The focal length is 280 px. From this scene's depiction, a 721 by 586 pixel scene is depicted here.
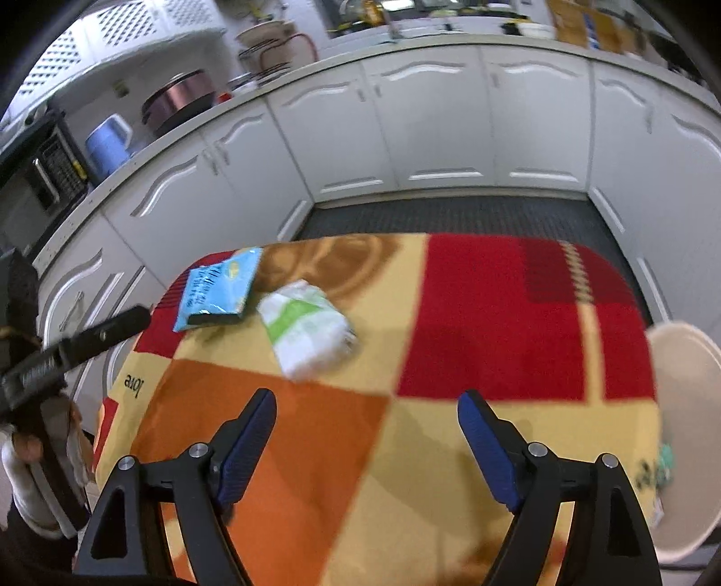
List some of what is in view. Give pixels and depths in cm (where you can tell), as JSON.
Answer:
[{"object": "light blue snack packet", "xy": [218, 288], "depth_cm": 24.7}, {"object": "dark ribbed floor", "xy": [450, 216], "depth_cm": 107.4}, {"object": "cream bin", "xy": [685, 432]}]

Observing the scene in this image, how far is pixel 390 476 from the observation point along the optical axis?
136 mm

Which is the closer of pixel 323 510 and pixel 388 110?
pixel 323 510

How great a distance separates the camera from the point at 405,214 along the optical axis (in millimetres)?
1167

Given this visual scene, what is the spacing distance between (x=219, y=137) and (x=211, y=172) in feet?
0.501

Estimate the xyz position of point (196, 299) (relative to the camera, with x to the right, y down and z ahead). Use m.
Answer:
(-0.164, -0.021, 0.238)

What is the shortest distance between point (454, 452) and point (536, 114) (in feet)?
3.973

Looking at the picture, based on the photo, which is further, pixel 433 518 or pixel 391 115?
pixel 391 115

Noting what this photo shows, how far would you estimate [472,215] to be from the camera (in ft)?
3.420

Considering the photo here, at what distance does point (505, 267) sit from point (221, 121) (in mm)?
1047

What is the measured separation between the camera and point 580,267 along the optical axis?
17.4 centimetres

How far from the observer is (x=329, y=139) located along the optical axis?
41.03 inches

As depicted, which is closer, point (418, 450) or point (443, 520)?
point (443, 520)

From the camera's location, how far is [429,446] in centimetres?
14.0

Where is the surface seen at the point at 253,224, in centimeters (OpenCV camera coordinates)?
(-41.8, -36.7, 96.1)

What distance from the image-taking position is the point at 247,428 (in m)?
0.085

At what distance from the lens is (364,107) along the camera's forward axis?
88.5 cm

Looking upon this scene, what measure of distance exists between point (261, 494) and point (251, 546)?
0.041 meters
